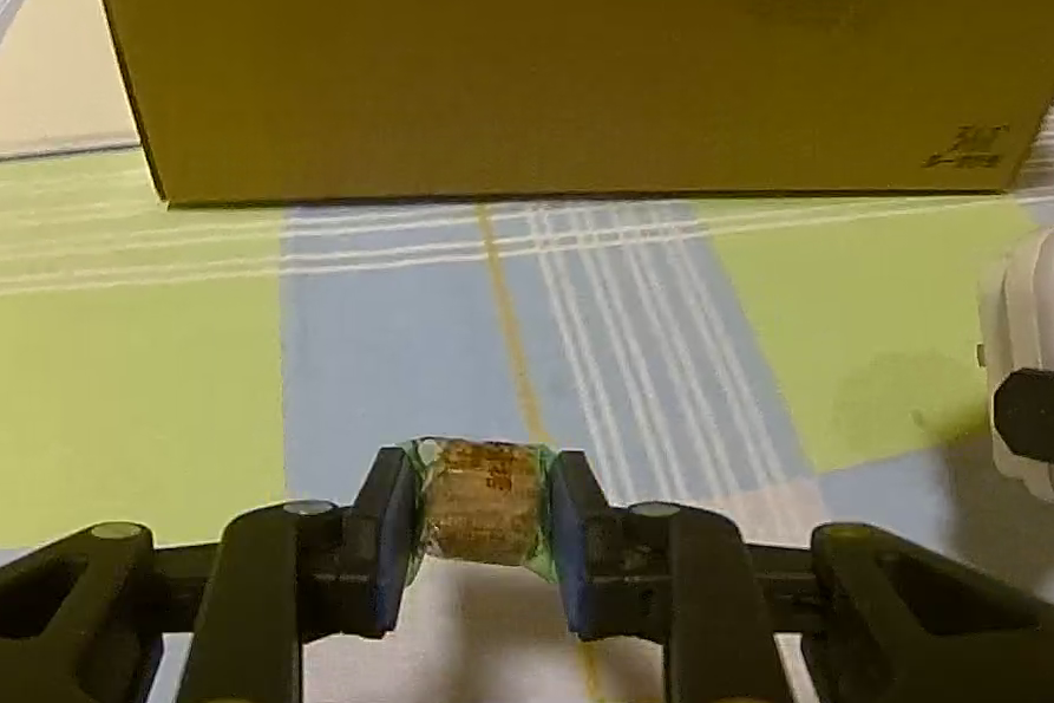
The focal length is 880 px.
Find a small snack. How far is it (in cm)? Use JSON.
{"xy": [480, 495], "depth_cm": 14.8}
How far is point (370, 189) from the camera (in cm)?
29.8
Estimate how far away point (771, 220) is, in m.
0.306
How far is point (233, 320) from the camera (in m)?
0.266
